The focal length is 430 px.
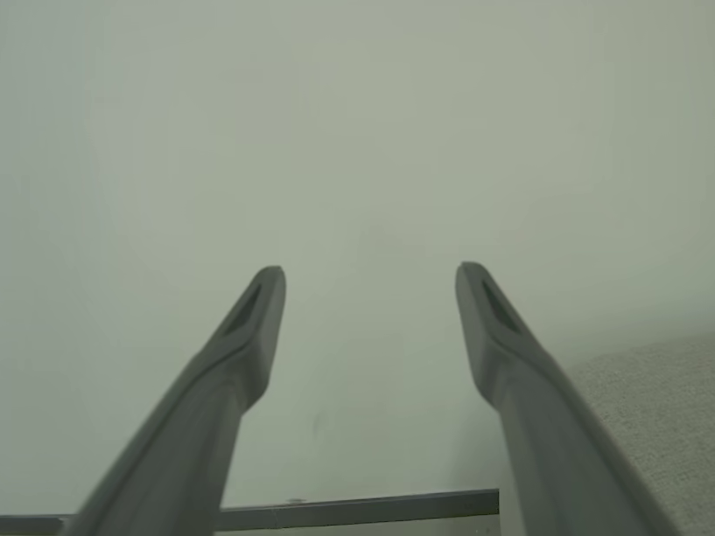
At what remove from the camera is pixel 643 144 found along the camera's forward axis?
34.6cm

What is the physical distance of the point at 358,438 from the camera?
1.754 ft

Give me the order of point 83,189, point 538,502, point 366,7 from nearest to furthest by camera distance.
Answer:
point 538,502 < point 366,7 < point 83,189

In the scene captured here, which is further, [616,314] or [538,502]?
[616,314]

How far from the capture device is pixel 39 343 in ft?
1.652

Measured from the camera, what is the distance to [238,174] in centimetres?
38.8

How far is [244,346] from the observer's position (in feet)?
0.276

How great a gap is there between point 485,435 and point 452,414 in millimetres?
51

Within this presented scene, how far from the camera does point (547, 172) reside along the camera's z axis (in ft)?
1.193

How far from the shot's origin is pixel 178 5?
0.328 meters

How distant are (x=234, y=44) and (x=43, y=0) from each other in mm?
163

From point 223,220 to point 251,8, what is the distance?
0.597 ft

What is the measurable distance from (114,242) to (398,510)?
488 mm

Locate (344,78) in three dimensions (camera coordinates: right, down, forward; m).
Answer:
(-0.010, -0.151, 0.343)

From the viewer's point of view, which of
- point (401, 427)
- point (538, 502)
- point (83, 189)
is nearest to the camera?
point (538, 502)

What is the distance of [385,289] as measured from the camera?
43.2cm

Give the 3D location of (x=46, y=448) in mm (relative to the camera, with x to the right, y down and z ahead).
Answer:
(-440, 256, 597)

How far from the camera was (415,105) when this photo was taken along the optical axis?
348 millimetres

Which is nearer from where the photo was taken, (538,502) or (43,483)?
(538,502)

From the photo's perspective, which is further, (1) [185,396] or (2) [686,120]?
(2) [686,120]

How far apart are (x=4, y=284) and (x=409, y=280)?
446 millimetres

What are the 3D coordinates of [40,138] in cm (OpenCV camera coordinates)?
(-29.3, -12.0, 38.7)

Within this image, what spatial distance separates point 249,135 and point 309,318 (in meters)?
0.192
